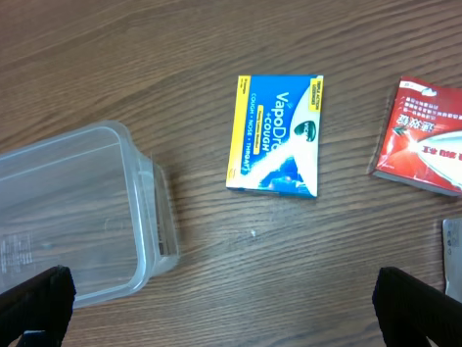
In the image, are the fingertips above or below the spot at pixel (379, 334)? Above
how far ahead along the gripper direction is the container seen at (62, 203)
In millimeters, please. Approximately 236 millimetres
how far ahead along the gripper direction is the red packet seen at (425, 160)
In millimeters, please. Approximately 166 millimetres
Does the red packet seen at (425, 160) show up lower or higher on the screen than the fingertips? Higher
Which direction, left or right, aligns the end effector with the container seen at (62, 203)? Left
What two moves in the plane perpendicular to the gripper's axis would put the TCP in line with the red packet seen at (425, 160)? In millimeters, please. Right 166 millimetres / down 29 millimetres
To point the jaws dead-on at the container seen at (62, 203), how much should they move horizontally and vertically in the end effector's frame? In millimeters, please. Left 179 millimetres / down 112 millimetres
